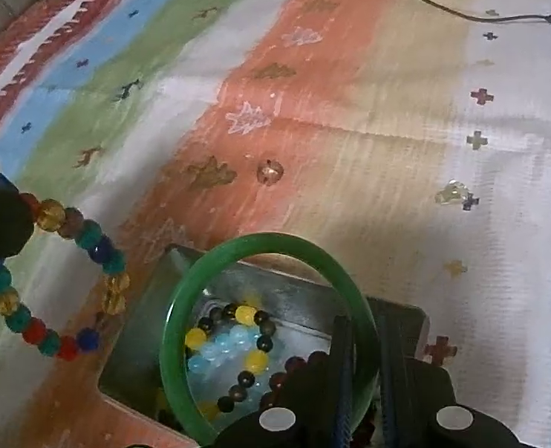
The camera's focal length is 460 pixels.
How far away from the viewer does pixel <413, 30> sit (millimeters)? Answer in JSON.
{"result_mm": 424}
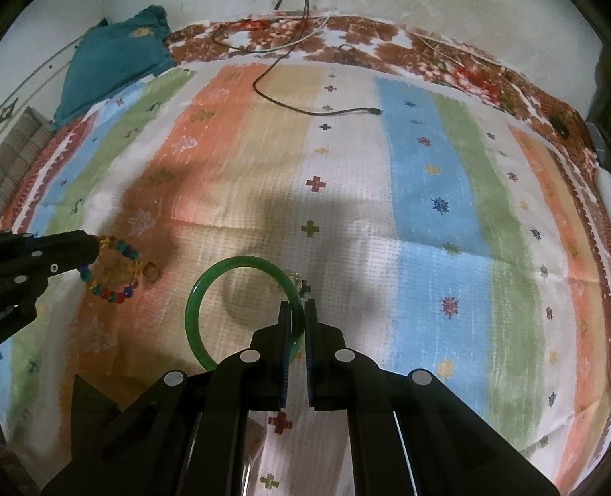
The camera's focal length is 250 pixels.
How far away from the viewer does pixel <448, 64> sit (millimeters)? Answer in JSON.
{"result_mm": 443}
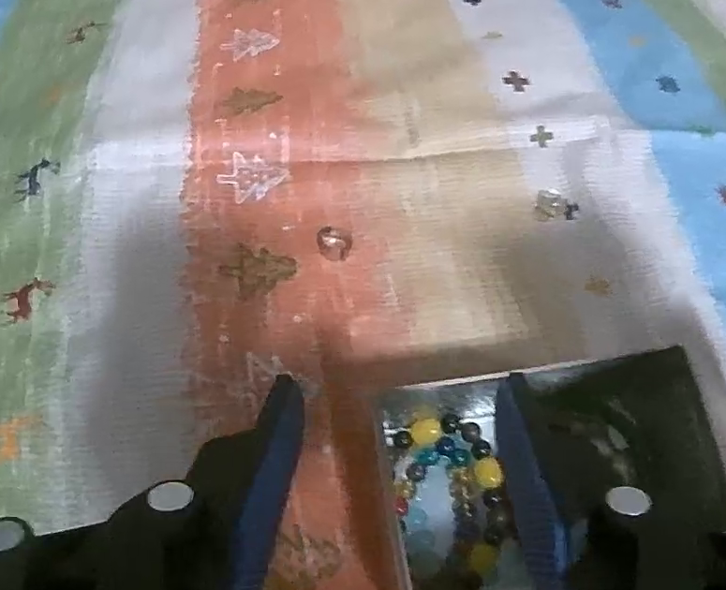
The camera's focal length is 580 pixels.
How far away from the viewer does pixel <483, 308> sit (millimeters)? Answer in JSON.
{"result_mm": 305}
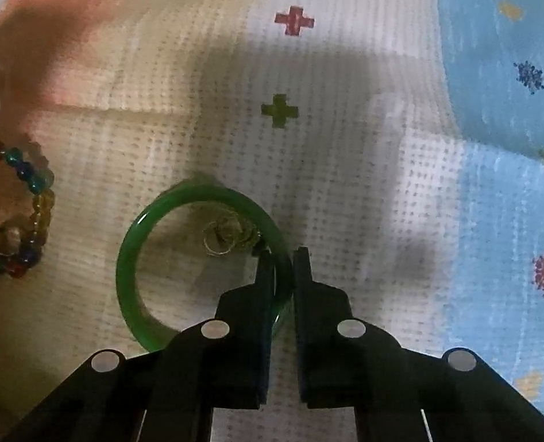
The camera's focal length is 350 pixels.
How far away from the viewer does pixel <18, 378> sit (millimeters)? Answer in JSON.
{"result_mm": 127}
